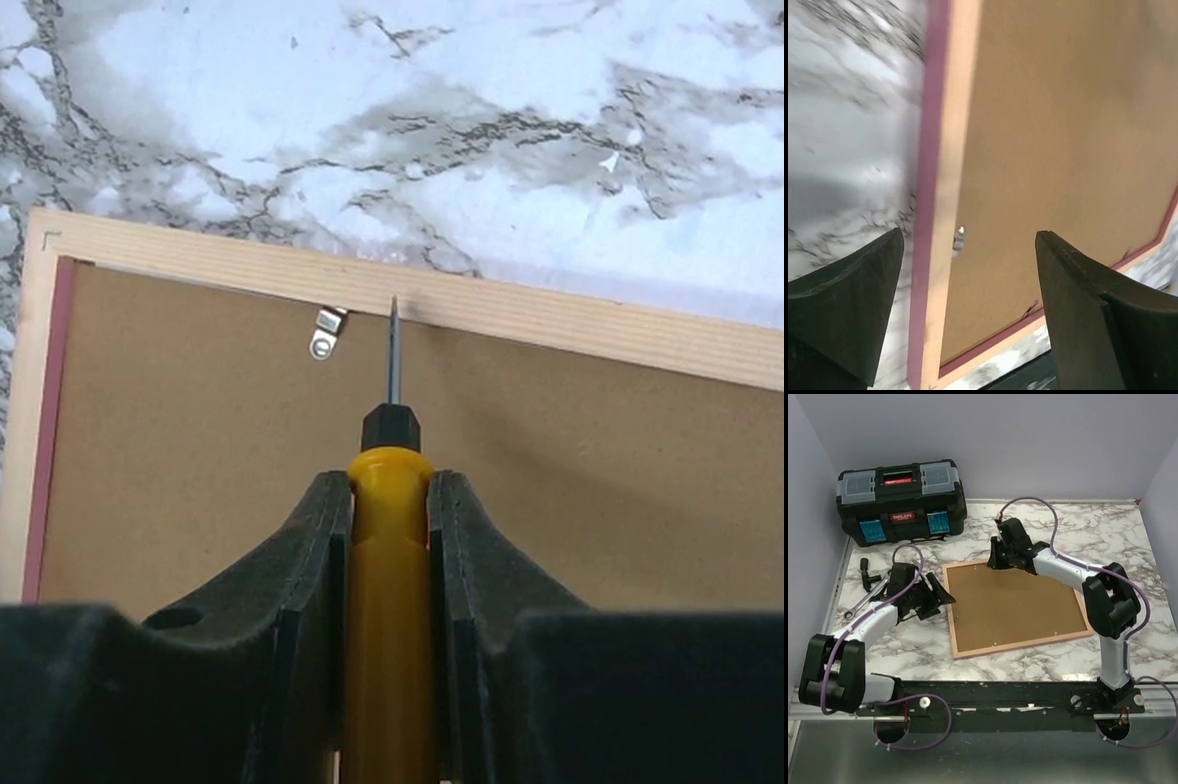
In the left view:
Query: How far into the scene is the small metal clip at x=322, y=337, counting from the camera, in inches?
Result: 8.5 inches.
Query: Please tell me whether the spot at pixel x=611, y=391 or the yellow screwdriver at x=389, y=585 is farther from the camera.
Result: The spot at pixel x=611, y=391.
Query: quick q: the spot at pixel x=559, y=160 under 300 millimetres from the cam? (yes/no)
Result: Yes.
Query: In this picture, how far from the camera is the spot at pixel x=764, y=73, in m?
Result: 0.178 metres.
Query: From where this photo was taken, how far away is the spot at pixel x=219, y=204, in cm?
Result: 23.5 centimetres.
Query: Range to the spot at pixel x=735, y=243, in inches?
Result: 7.2 inches.
